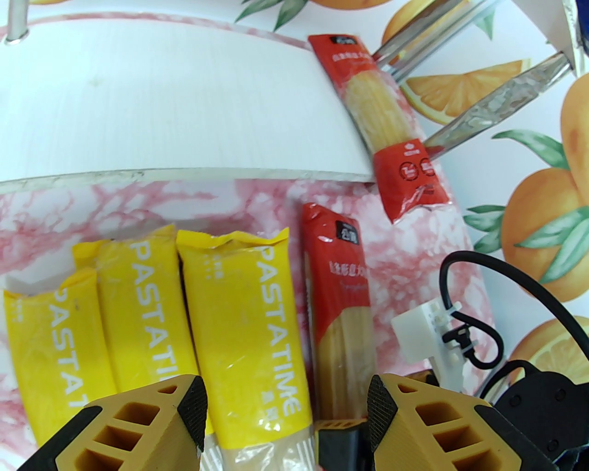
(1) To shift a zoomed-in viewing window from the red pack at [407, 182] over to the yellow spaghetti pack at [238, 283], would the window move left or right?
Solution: Left.
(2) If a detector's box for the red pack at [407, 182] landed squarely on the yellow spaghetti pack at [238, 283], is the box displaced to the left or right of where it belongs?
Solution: Left.
